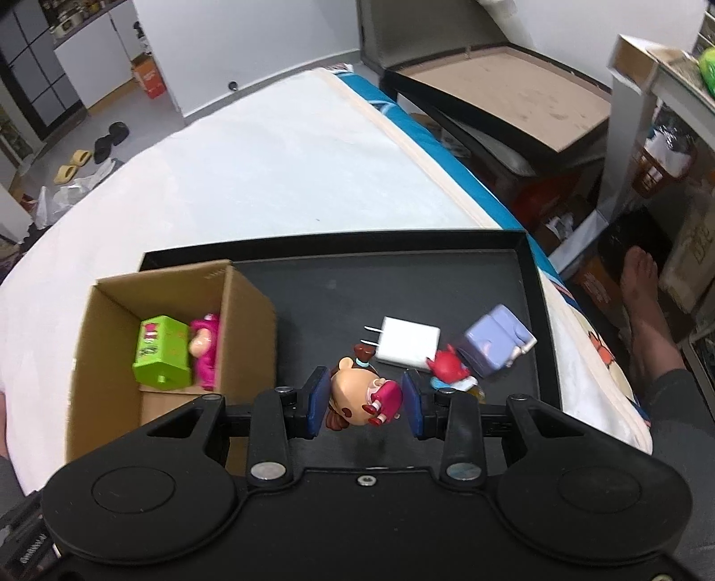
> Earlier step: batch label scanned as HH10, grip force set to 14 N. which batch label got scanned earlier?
HH10
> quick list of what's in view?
A black tray with a white plug adapter and small toys, a cardboard box with a green toy and a pink figure inside, and a doll-like figure at the gripper.
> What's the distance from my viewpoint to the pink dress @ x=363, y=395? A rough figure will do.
13 cm
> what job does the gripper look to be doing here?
It seems to be sorting small toys from the black tray into the cardboard box.
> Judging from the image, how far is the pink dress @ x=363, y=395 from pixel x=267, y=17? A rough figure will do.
150 cm
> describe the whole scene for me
A black gripper is holding a small doll-like figure over a black tray on a white-covered surface. A white plug adapter, a lavender toy and a red and blue figure are also there, and an open cardboard box on the left already has two toys in it. Behind are a tiled kitchen area, some slippers on the floor and a cluttered table, with someone's bare foot on the right.
